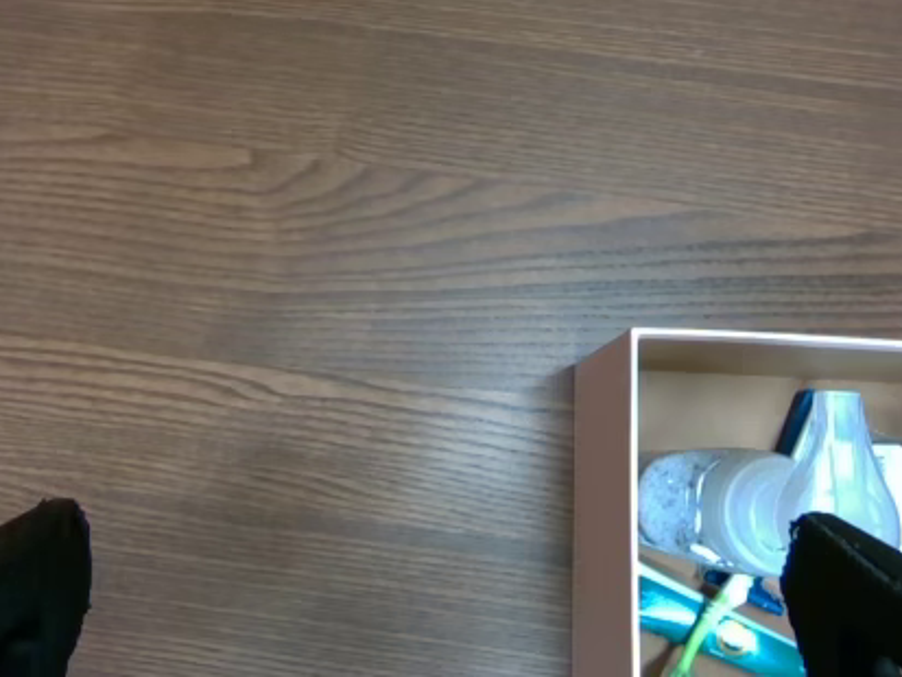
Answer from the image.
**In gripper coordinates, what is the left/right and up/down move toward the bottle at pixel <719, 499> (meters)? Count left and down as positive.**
(-0.100, 0.108)

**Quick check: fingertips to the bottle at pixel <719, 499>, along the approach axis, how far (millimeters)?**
124

